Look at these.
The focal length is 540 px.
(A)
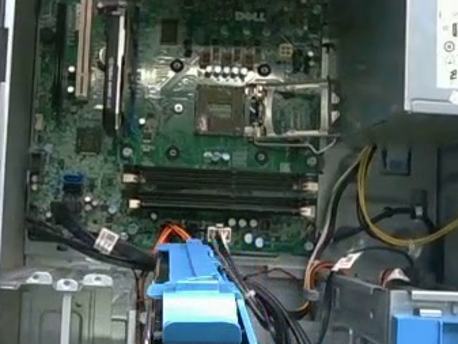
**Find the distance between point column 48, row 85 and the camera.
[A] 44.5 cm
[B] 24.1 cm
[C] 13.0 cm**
A

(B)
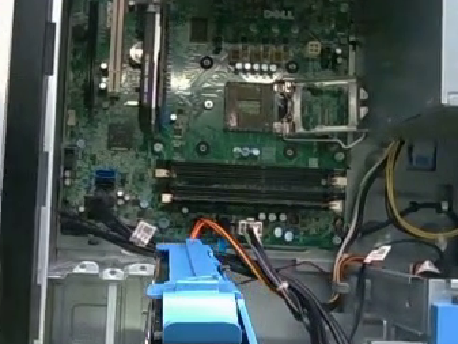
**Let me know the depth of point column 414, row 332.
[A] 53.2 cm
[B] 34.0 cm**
B

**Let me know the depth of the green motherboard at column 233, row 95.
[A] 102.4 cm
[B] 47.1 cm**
B

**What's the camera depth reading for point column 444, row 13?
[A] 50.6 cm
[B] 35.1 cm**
B

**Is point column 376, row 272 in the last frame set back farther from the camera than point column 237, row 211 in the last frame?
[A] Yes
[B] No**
B

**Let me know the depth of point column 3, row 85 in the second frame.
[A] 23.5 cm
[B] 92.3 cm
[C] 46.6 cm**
C

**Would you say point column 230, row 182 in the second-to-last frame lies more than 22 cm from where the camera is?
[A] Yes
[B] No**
A

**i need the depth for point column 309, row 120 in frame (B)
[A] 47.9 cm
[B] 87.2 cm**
A

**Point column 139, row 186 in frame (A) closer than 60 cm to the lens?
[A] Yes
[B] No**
A

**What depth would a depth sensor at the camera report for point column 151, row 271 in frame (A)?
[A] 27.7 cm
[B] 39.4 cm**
B

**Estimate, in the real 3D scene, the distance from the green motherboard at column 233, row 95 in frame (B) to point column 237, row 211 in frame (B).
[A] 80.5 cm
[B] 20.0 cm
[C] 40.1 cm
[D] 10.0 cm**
D

